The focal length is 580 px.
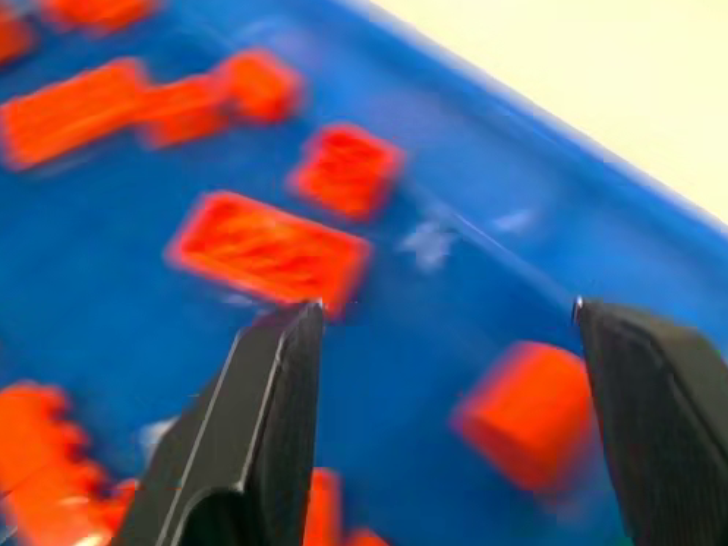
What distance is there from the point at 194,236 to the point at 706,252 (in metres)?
0.163

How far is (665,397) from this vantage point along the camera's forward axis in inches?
2.77

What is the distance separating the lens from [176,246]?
19.8 cm

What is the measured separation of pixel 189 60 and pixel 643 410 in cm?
22.9

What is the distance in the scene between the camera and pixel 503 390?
15.1 cm

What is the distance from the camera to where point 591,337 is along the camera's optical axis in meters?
0.096

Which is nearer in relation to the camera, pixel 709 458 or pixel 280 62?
pixel 709 458

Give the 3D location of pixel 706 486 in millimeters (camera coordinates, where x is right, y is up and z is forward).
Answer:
(37, -23, 62)

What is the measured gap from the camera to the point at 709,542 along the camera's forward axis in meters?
0.062

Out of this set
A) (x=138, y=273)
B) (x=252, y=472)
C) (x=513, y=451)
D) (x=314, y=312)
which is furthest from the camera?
(x=138, y=273)

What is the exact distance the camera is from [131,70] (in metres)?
0.241

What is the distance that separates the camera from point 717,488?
0.060m

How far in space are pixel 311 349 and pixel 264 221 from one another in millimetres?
113

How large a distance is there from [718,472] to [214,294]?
0.154 metres

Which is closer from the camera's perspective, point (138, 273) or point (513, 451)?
point (513, 451)

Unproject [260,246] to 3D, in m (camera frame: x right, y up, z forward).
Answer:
(-0.034, 0.009, 0.188)

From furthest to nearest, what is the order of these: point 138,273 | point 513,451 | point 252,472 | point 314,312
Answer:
point 138,273, point 513,451, point 314,312, point 252,472

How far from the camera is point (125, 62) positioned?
0.803 feet

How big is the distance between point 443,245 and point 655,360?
12.3cm

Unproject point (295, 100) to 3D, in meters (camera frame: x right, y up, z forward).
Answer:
(-0.027, 0.068, 0.228)

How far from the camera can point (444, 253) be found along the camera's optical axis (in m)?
0.193

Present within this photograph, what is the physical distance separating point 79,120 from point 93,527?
0.155 metres
